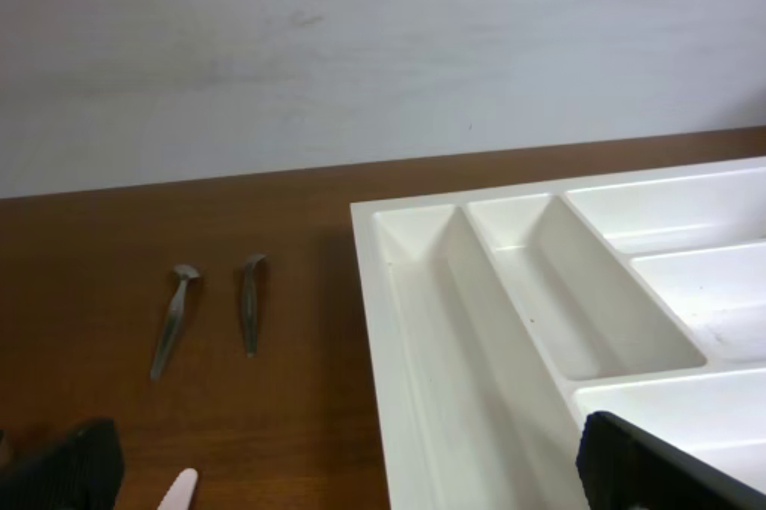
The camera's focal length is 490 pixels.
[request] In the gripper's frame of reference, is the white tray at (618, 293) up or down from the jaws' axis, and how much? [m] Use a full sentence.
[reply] In the end effector's frame, the vertical correction needed to align with the white tray at (618, 293) is 0.083 meters down.
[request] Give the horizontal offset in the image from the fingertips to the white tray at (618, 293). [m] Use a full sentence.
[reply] The TCP must translate sideways to align with the white tray at (618, 293), by 0.176 meters right.
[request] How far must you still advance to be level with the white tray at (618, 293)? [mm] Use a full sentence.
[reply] Projected onto the approach axis, the distance from the fingertips to the white tray at (618, 293) comes to 212 millimeters.
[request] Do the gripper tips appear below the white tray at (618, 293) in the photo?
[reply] Yes.
